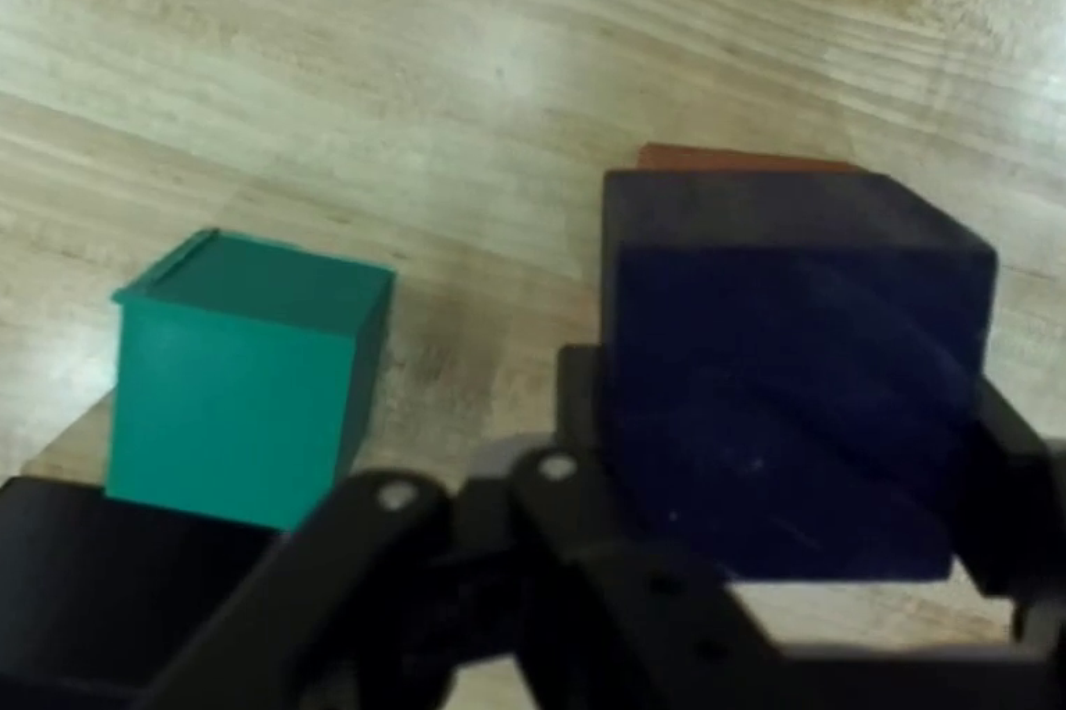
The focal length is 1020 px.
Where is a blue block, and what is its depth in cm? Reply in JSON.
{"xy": [798, 286], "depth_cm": 13.3}
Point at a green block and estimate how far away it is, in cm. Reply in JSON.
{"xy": [255, 317], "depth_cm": 19.2}
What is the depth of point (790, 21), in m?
0.220
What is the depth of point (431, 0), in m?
0.217
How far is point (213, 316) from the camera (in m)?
0.191
